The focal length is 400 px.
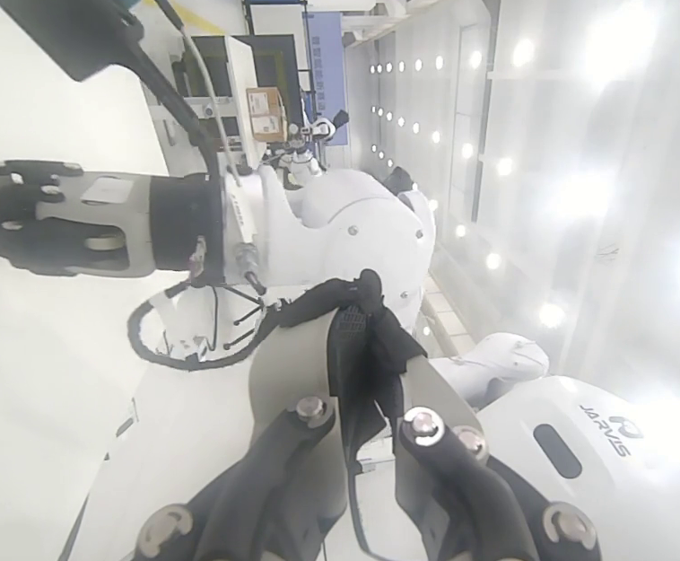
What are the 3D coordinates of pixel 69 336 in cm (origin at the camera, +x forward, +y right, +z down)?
(41.7, -26.2, 5.9)

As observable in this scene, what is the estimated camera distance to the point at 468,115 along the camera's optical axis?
610.2 cm

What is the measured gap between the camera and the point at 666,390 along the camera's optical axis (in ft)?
11.547

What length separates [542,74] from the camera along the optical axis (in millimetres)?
4817

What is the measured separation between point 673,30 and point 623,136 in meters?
0.861

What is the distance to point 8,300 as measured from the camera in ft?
1.150

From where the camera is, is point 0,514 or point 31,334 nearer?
point 0,514

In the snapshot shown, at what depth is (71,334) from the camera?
0.420m

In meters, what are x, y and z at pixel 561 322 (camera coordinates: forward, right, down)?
(4.637, 2.734, 0.537)

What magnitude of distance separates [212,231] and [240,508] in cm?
19.4

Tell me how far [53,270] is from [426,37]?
24.921ft

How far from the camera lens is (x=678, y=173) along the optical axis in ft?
11.165

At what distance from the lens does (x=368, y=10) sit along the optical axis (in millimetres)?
6378

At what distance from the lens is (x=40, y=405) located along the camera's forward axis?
1.180ft

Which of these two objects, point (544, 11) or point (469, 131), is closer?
point (544, 11)

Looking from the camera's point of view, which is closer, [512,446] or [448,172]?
[512,446]

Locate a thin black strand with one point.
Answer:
(355, 510)

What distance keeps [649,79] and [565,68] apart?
41.11 inches
